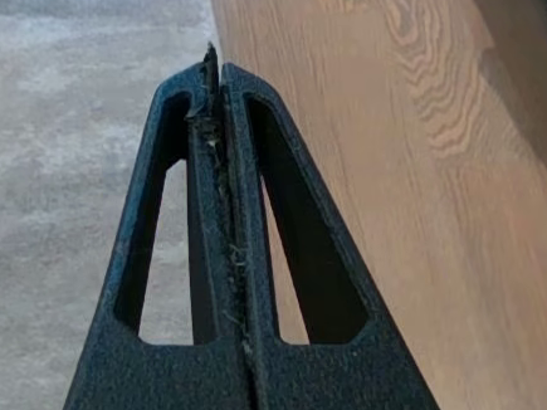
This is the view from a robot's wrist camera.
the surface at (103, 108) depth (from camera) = 119.3 centimeters
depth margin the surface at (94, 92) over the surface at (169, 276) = 19.3 centimeters
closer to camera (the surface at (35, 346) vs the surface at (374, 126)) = the surface at (35, 346)
